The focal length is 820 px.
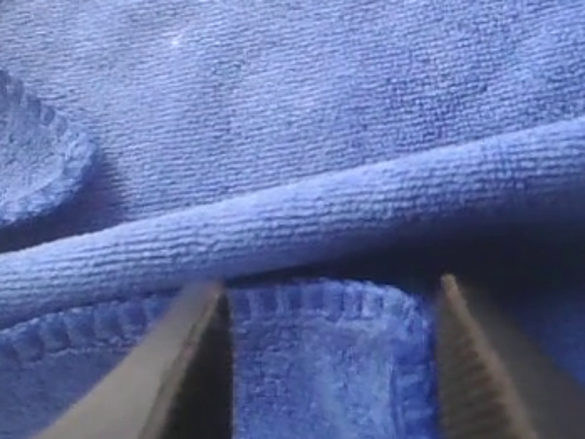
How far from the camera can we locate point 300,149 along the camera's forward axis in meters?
0.165

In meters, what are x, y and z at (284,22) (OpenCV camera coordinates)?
(-0.002, -0.042, 0.173)

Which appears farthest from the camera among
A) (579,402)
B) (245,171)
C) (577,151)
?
(245,171)

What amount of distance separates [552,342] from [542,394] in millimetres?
60

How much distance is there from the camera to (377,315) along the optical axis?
0.434 ft

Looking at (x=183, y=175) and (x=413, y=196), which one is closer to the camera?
(x=413, y=196)

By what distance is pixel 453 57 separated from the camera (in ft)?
0.522

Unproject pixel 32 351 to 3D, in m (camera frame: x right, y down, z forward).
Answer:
(-0.046, 0.023, 0.151)

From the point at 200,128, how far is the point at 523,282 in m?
0.073

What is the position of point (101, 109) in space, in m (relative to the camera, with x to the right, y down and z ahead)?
(-0.042, -0.024, 0.183)

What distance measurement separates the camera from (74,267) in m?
0.152

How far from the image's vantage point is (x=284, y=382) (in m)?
0.143

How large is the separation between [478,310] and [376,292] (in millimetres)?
29

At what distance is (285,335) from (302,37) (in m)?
0.065

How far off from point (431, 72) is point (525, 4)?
0.074ft

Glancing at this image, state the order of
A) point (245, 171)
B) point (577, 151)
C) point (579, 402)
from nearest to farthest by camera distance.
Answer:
point (579, 402) < point (577, 151) < point (245, 171)

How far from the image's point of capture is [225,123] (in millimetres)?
172

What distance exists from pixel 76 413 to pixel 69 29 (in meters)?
0.126

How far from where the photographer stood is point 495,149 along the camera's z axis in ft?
0.441

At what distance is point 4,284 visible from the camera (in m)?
0.156

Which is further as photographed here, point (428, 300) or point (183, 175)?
point (183, 175)

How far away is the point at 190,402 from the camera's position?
0.318 feet

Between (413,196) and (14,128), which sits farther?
(14,128)
